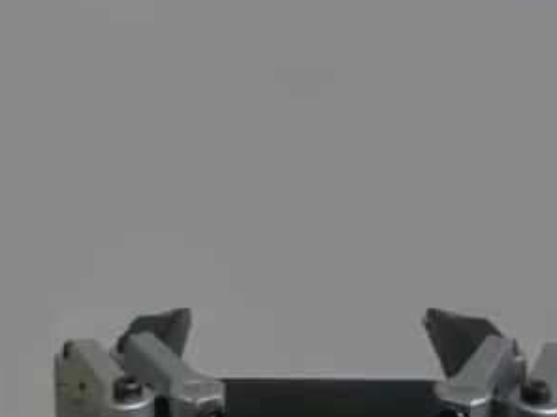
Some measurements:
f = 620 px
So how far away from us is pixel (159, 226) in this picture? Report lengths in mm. Looks like 503 mm.
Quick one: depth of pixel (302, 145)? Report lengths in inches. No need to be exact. Depth: 17 in.
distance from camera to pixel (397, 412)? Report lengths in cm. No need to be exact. 15 cm or so.
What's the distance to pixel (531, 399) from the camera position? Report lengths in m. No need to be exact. It's roughly 0.15 m from the lens.
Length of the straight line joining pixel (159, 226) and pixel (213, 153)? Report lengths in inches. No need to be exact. ~3 in
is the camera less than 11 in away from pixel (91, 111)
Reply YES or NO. NO
